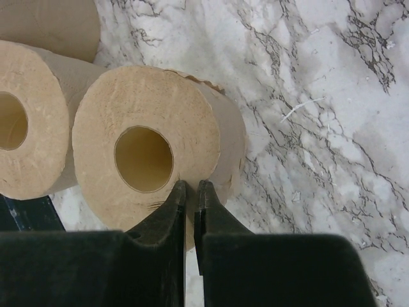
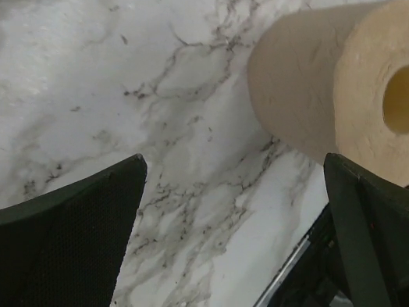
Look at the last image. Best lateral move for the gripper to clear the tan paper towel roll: left.
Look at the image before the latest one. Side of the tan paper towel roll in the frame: left.
